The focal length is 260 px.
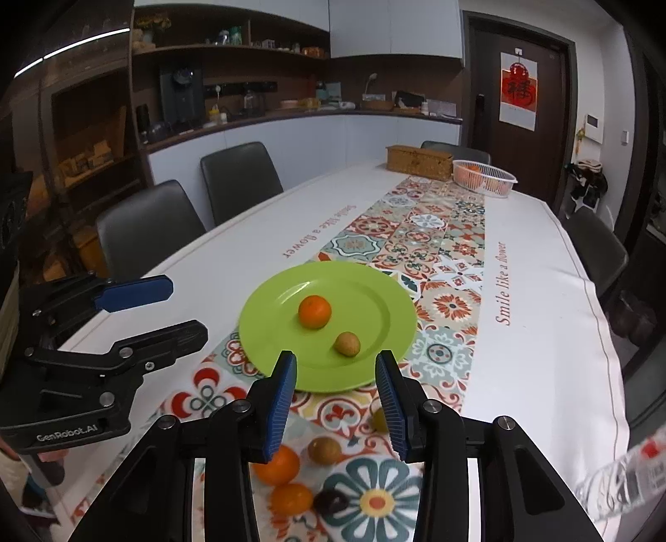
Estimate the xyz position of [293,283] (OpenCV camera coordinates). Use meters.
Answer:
(-0.057, 0.018, 0.372)

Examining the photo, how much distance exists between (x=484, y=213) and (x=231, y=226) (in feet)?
2.228

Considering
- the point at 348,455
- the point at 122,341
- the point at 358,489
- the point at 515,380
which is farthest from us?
the point at 515,380

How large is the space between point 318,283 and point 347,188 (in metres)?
0.490

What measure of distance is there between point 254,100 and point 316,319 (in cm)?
168.0

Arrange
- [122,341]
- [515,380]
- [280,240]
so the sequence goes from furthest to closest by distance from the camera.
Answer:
[280,240] → [515,380] → [122,341]

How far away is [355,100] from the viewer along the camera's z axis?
1933 millimetres

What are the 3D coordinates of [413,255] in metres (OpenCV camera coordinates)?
(0.145, -0.029, 0.452)

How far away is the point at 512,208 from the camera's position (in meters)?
0.687

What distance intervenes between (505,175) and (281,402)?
3.612 feet

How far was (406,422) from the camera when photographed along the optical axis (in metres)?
0.069

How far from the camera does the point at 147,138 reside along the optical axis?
2.535 feet

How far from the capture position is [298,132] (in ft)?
4.671

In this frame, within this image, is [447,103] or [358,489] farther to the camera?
[447,103]

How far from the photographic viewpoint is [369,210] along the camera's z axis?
2.053 feet

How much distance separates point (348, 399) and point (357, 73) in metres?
2.424

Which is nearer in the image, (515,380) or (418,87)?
(515,380)

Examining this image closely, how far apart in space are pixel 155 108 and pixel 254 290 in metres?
1.359

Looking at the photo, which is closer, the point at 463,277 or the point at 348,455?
the point at 348,455

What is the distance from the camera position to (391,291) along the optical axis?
34.5 cm

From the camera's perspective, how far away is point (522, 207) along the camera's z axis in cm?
70.9

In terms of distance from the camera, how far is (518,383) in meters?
0.226

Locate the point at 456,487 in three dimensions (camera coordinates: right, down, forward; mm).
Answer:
(30, 52, 40)
